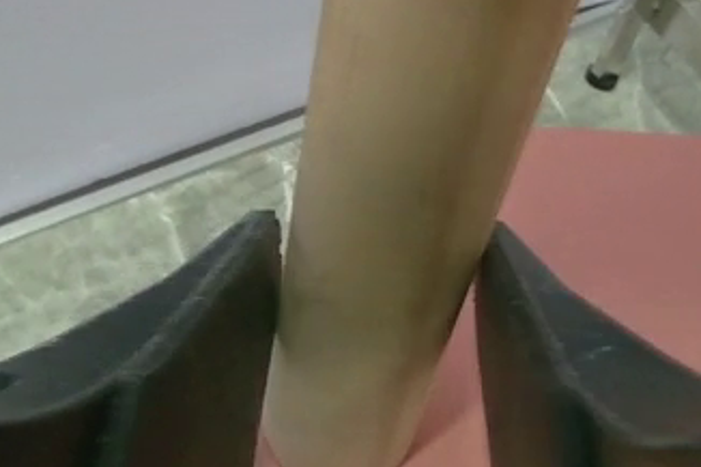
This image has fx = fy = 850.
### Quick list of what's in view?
Tan cylinder, two dark gripper fingers, reddish surface, pale wall or panel, greenish floor, part of a metal leg with a black foot

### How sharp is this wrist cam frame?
It's fairly soft and a bit blurry overall, with little fine detail.

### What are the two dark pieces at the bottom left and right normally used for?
They look like gripper fingers, which are used to grasp and hold objects.

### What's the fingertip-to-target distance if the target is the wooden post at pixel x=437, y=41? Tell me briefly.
Something like 64 millimetres.

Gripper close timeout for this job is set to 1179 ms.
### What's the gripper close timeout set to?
The gripper close timeout is 1179 ms.

